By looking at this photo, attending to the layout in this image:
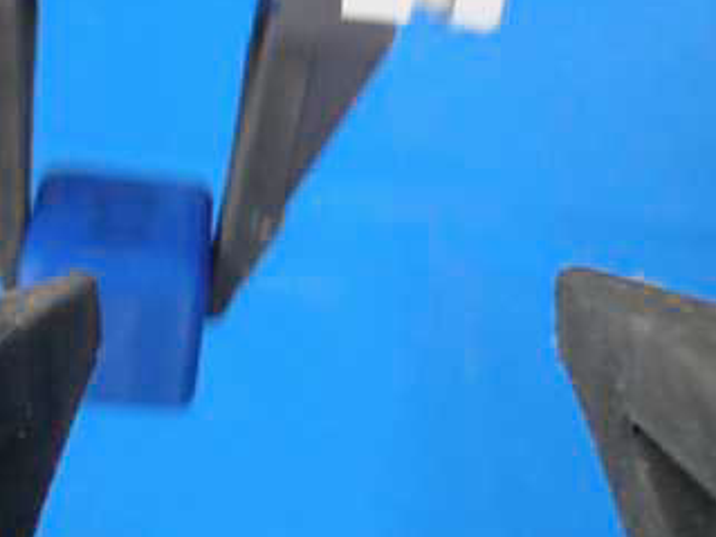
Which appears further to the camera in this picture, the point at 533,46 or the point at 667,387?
the point at 533,46

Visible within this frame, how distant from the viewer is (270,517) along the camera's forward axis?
459 mm

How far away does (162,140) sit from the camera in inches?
22.90

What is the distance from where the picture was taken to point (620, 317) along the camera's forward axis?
5.48 inches

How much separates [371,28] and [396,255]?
0.30 meters

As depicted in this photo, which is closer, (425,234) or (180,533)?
(180,533)

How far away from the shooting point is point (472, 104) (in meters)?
0.63

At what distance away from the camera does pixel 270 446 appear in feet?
1.57

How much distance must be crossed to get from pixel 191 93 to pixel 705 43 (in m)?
0.24

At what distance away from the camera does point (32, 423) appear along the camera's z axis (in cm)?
14.0

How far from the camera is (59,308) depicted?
0.14 meters

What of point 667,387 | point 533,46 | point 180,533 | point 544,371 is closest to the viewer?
point 667,387

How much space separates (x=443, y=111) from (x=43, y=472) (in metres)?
0.49

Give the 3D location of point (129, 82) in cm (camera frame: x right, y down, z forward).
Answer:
(-9.5, -7.8, 60.6)

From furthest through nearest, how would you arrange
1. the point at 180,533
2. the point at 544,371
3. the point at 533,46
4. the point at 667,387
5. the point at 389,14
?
the point at 533,46 > the point at 544,371 > the point at 180,533 > the point at 389,14 > the point at 667,387

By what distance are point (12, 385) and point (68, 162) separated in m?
0.44

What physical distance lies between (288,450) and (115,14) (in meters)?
0.25

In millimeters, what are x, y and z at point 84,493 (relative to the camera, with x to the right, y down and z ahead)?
(-85, 69, 453)

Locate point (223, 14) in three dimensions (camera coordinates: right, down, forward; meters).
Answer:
(-0.060, -0.114, 0.652)

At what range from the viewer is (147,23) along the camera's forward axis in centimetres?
63.7

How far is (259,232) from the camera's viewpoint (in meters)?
0.28

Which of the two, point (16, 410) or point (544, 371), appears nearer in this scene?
point (16, 410)

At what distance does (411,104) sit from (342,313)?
0.13 m
